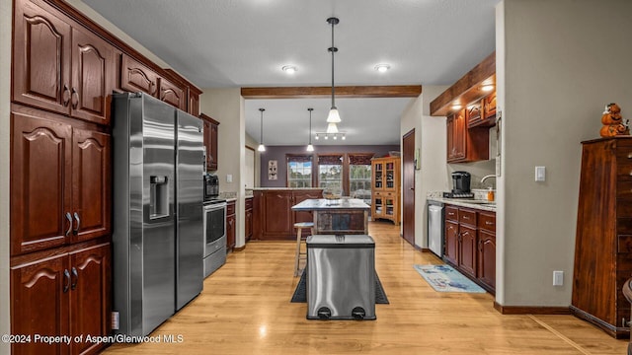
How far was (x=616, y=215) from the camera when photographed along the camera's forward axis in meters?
2.26

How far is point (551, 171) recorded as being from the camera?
2.63 meters

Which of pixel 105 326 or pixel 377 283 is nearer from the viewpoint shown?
pixel 105 326

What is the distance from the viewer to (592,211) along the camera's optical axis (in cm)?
246

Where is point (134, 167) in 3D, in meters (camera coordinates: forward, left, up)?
(2.10, 1.19, 0.07)

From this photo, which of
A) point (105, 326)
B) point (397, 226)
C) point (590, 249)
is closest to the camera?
point (105, 326)

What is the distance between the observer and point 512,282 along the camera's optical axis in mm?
2660

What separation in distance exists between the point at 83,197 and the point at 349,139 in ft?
27.6

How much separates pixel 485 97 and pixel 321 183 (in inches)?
278

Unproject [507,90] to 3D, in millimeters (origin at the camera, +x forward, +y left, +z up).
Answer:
(2676, -1599, 731)

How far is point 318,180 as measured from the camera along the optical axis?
10.5 meters

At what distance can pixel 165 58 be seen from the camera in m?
3.88

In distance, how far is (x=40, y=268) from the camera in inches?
62.2

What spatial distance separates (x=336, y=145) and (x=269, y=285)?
24.5 feet

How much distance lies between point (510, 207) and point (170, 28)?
3.50 m

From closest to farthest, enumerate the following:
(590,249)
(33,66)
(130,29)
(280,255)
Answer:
1. (33,66)
2. (590,249)
3. (130,29)
4. (280,255)

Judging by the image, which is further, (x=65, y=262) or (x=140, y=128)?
(x=140, y=128)

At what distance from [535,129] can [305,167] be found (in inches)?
322

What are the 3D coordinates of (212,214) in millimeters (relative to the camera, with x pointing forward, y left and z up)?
(3760, 1213, -435)

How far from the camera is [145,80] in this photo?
2498mm

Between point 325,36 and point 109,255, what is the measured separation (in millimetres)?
2713

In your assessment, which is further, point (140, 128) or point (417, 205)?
point (417, 205)

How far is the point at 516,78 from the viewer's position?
2.67 m
